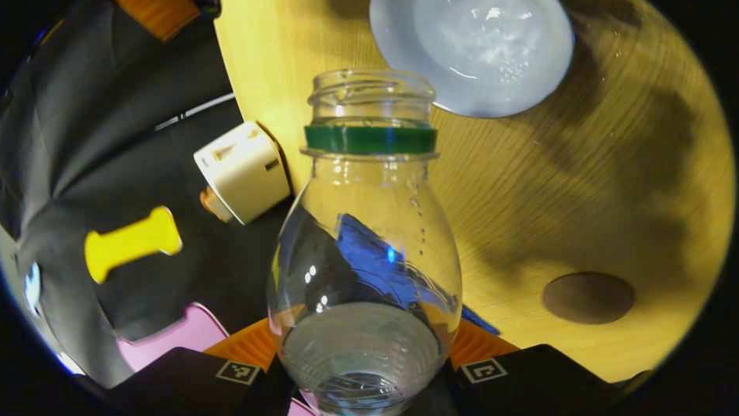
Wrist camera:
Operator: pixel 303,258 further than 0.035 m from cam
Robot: yes
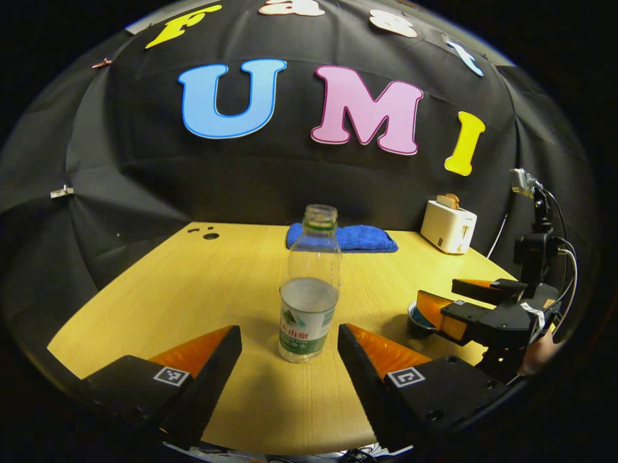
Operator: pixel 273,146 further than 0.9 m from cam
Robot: no
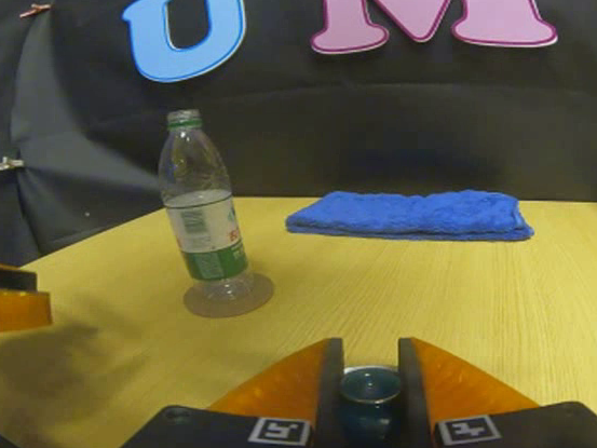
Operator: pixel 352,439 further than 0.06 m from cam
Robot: yes
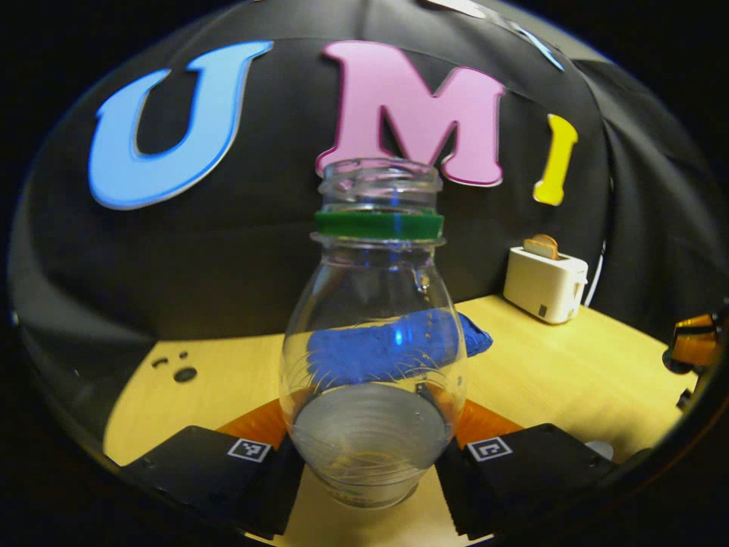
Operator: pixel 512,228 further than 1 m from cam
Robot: no
